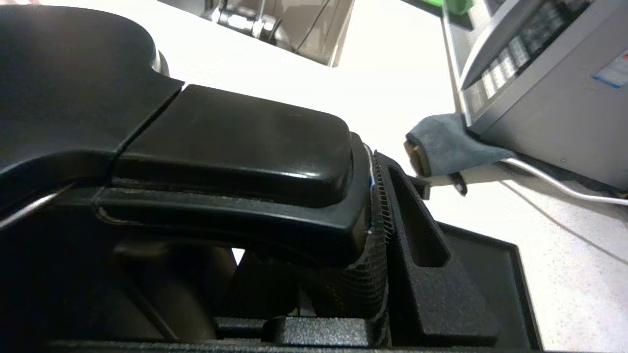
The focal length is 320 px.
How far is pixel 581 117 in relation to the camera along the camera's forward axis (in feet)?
1.561

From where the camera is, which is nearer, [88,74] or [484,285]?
[88,74]

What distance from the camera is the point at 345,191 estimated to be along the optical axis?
6.7 centimetres

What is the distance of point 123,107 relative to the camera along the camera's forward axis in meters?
0.067

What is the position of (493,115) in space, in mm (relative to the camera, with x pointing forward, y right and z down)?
(504, 284, -101)

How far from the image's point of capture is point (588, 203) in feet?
1.869

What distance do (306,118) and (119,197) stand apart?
0.044 metres

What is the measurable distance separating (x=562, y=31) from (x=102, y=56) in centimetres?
50.5

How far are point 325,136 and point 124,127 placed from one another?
42 mm

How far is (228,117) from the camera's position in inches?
2.85

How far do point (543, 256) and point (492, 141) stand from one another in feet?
0.648

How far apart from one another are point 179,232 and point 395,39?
749 millimetres

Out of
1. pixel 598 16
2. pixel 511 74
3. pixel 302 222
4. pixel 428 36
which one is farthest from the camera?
pixel 428 36

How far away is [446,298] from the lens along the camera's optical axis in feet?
0.227

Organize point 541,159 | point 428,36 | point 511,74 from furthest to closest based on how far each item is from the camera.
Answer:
point 428,36
point 541,159
point 511,74

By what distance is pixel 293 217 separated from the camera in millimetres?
61

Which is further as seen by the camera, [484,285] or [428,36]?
[428,36]

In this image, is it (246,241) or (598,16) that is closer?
(246,241)

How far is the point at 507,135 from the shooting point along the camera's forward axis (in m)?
0.528

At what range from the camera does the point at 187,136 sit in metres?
0.064

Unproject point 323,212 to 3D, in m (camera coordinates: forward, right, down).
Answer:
(0.063, 0.001, 0.007)

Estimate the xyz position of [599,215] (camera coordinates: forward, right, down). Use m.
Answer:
(0.559, 0.507, 0.065)

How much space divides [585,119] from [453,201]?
240 mm
